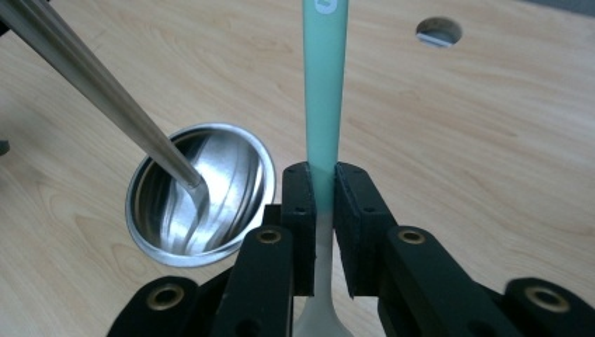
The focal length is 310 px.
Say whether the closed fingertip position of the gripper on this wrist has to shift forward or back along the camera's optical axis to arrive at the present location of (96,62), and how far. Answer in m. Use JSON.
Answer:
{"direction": "forward", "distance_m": 0.044}

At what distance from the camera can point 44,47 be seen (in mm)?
137

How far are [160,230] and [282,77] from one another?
205 mm

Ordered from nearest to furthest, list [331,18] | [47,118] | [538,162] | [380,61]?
[331,18] < [538,162] < [380,61] < [47,118]

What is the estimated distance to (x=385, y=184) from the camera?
0.27m

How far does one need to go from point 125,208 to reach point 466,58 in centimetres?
38.1

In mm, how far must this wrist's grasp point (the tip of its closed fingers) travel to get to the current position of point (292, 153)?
188

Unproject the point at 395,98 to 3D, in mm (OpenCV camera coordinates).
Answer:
(100, -71, 312)

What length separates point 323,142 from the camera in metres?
0.09

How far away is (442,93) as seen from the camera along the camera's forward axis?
1.009 ft

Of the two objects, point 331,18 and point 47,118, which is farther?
point 47,118

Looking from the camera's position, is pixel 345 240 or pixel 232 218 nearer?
pixel 345 240

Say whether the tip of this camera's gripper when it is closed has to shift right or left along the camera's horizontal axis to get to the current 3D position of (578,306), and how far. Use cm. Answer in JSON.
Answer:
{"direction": "right", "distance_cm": 3.9}

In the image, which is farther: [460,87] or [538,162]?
[460,87]

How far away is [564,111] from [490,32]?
0.384 feet

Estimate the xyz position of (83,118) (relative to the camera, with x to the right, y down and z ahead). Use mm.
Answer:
(-253, -59, 359)

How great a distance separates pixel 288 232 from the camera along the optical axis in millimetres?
71

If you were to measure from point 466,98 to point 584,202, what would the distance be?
0.13 meters

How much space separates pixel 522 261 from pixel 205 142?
296 mm

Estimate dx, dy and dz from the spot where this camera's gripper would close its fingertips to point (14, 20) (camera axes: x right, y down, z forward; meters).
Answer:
(-0.125, -0.068, 0.013)

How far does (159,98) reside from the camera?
1.171 feet

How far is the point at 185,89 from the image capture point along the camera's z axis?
358mm

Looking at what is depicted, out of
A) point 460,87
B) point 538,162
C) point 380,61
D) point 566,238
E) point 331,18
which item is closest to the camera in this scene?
point 331,18

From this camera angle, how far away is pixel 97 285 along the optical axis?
267mm

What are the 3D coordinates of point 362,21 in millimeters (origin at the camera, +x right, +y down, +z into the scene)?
(80, -179, 371)

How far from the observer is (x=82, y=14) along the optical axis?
45.1 centimetres

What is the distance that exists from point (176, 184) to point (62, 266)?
124 mm
